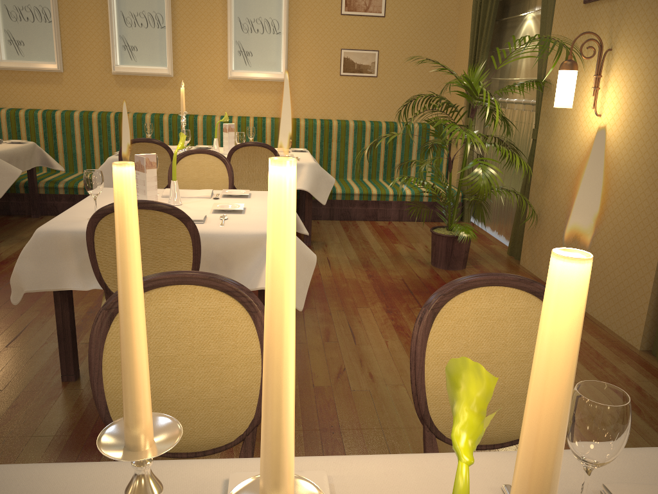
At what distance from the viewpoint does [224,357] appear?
1363 millimetres

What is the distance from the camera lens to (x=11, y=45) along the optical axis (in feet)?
20.4

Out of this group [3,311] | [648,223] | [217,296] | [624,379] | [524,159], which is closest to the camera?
[217,296]

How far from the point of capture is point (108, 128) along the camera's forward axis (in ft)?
20.7

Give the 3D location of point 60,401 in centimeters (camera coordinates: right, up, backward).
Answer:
(-119, -69, -253)

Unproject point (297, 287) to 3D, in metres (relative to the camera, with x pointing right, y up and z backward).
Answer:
(-0.15, -0.18, -2.60)

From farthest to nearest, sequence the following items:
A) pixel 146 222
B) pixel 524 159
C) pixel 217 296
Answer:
pixel 524 159 > pixel 146 222 > pixel 217 296

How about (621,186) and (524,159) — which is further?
(524,159)

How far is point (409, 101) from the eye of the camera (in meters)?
4.81

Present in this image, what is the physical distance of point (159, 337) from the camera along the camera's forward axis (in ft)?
4.40

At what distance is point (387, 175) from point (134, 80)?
306 centimetres

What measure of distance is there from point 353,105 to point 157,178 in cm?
289

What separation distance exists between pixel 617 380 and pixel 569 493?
227cm

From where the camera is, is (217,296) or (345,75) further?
(345,75)

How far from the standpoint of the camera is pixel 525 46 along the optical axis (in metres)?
3.71

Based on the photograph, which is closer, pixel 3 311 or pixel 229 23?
pixel 3 311

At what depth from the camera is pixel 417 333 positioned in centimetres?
141

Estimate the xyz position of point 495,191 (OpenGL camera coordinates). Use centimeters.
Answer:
(124, 41, -424)

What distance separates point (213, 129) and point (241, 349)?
5395 mm

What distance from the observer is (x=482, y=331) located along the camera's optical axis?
1426 millimetres

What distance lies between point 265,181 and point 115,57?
2.88 metres

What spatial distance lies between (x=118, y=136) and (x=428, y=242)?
3.60 metres

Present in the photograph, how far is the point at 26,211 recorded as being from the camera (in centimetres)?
583
